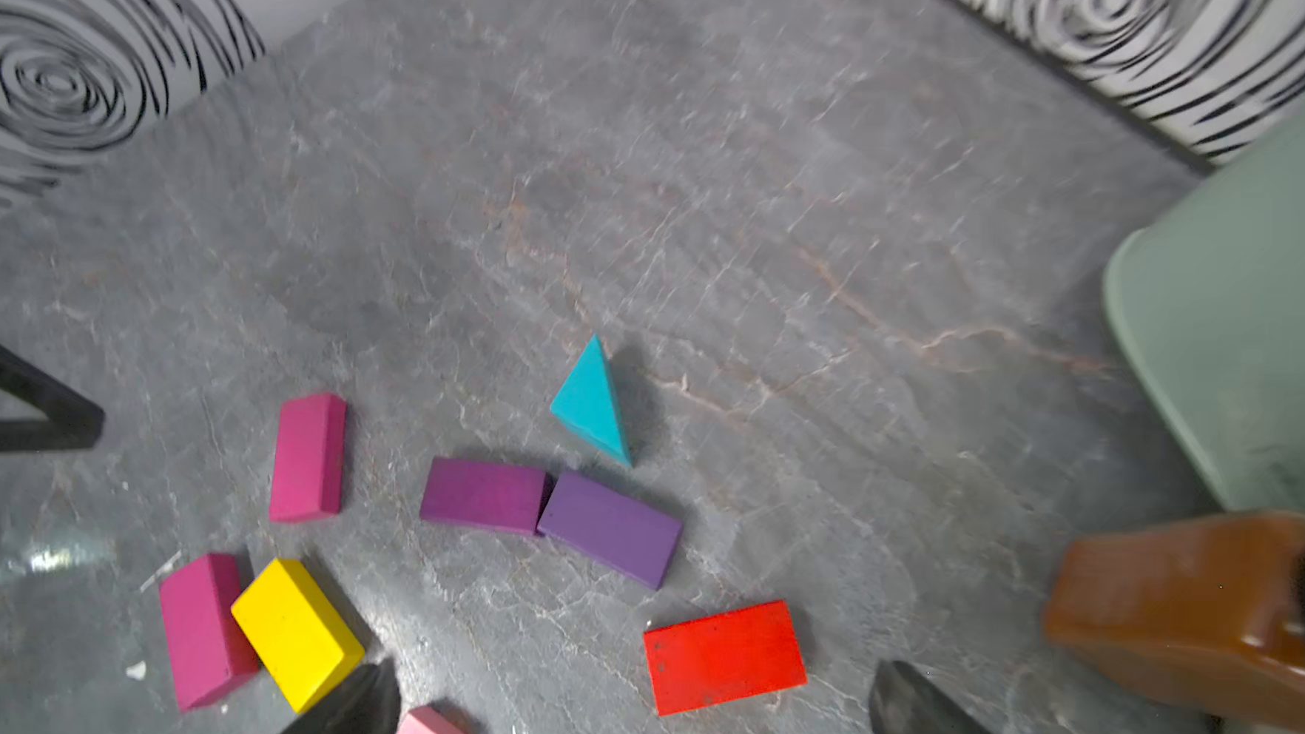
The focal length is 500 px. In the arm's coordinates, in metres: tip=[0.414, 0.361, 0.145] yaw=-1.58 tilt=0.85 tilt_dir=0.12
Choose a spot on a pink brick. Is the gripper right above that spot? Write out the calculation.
Pink brick: pixel (305, 496)
Spot straight below the gripper: (677, 650)
Offset right in the image ~ -0.184 m
Offset up in the image ~ 0.062 m
Image right, in the arm's axes = (cos(yaw), sin(yaw)) = (cos(-1.58), sin(-1.58)) = (-0.009, -1.000)
Image up, in the arm's axes = (-sin(yaw), cos(yaw)) = (1.000, -0.009)
Move = offset right * image right + offset up * image up = -0.184 * (-0.009, -1.000) + 0.062 * (1.000, -0.009) = (0.064, 0.183) m
New position = tip + move = (0.414, 0.361) + (0.064, 0.183) = (0.478, 0.544) m
Length of the move = sqrt(0.064**2 + 0.183**2) = 0.194 m
Lined up (within 0.02 m)? 0.194 >= 0.02, so no
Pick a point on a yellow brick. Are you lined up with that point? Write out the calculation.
Yellow brick: pixel (305, 644)
Spot straight below the gripper: (677, 650)
Offset right in the image ~ -0.167 m
Offset up in the image ~ -0.001 m
Image right, in the arm's axes = (cos(yaw), sin(yaw)) = (cos(-1.58), sin(-1.58)) = (-0.009, -1.000)
Image up, in the arm's axes = (-sin(yaw), cos(yaw)) = (1.000, -0.009)
Move = offset right * image right + offset up * image up = -0.167 * (-0.009, -1.000) + (-0.001) * (1.000, -0.009) = (0.001, 0.167) m
New position = tip + move = (0.414, 0.361) + (0.001, 0.167) = (0.415, 0.528) m
Length of the move = sqrt(0.001**2 + 0.167**2) = 0.167 m
Lined up (within 0.02 m)? 0.167 >= 0.02, so no
